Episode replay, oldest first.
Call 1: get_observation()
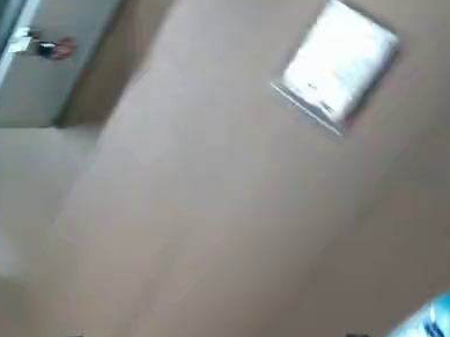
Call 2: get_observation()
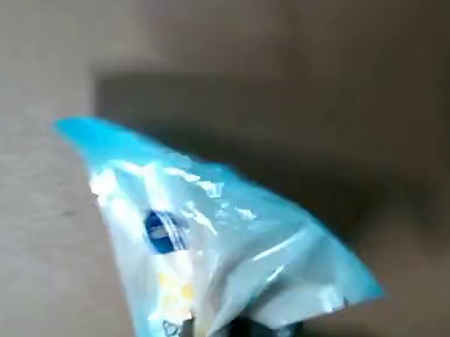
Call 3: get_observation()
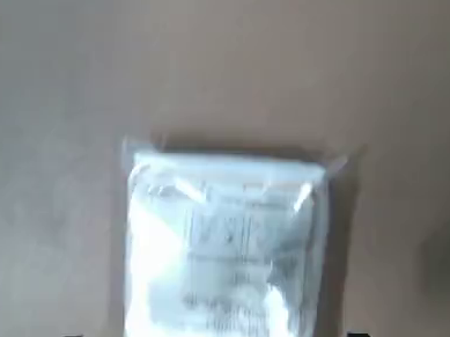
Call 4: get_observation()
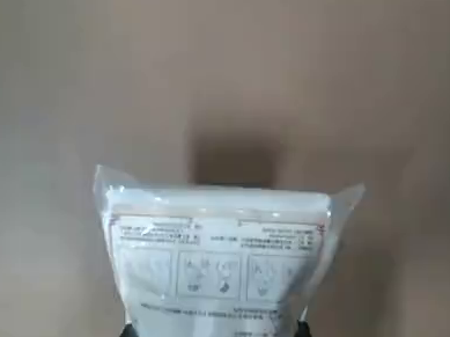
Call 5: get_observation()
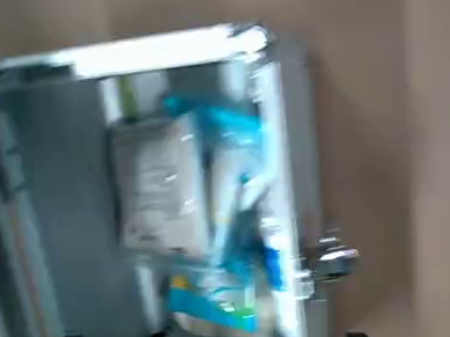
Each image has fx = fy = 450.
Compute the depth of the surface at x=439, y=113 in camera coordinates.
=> 29.1 cm
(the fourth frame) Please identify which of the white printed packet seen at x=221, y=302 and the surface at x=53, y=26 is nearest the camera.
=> the white printed packet seen at x=221, y=302
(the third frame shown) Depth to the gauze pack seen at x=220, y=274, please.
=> 17.0 cm
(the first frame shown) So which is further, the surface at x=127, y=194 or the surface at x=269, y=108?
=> the surface at x=127, y=194
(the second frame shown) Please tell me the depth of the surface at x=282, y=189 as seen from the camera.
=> 13.8 cm
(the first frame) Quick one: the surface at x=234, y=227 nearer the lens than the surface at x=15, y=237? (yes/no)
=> yes
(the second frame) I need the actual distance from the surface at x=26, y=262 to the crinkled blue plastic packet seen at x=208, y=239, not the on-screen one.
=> 7.4 cm
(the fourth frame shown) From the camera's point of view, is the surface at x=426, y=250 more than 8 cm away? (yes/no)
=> yes
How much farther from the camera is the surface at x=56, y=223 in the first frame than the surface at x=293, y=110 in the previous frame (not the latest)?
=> 48.2 cm
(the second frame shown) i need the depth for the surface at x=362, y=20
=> 11.3 cm
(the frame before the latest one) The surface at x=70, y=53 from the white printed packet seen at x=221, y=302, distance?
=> 12.1 cm
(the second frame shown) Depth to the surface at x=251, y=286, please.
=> 12.9 cm
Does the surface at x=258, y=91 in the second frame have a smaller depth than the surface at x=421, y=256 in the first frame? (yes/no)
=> yes
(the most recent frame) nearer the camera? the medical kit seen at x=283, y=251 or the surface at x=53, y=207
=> the medical kit seen at x=283, y=251
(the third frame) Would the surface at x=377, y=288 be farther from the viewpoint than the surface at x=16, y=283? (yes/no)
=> no
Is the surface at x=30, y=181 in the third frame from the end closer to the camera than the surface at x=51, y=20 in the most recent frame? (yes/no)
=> yes
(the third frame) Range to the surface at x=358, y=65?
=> 16.2 cm
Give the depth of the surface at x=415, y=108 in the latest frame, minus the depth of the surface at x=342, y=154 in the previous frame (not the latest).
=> 12.1 cm
